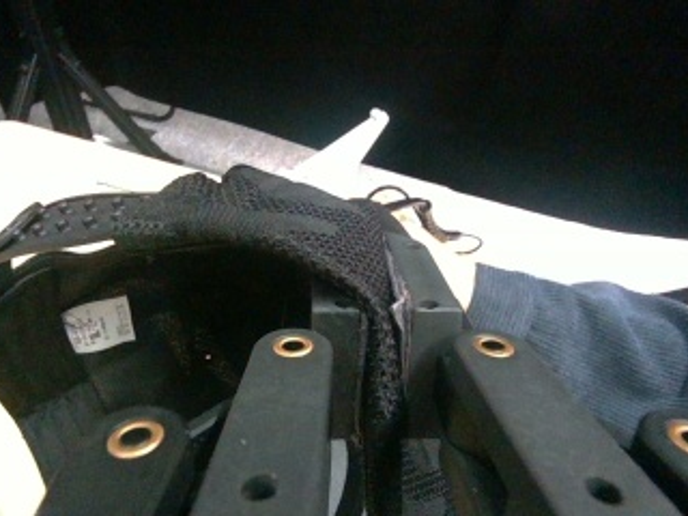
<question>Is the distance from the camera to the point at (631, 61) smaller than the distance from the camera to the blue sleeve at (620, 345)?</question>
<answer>no</answer>
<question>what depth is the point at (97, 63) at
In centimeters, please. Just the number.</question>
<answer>142.3</answer>
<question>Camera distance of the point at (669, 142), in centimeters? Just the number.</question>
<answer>115.0</answer>
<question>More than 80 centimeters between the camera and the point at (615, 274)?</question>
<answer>yes</answer>
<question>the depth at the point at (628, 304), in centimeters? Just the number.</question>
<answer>34.4</answer>
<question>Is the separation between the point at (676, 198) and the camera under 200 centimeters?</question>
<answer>yes</answer>
